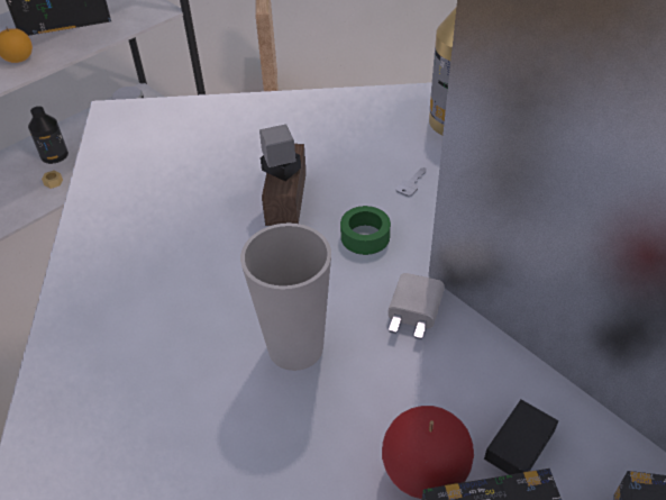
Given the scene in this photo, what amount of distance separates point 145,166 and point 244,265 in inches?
12.20

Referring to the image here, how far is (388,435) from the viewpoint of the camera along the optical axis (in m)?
0.51

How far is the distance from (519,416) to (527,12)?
11.40 inches

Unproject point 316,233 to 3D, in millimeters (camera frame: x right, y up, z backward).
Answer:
(-12, 13, -549)

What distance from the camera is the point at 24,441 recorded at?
1.844 ft

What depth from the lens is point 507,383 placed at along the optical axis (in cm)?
58.5

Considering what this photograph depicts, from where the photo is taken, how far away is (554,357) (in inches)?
22.96

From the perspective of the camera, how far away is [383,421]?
0.56 meters

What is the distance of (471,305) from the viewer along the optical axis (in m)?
0.64

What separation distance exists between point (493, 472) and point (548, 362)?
11.1 centimetres

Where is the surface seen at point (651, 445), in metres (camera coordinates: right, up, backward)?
(0.242, -0.148, -0.543)

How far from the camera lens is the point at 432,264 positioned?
65.0 centimetres

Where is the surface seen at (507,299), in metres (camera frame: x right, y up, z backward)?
(0.143, -0.040, -0.592)

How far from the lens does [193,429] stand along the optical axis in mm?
564

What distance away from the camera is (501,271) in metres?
0.58
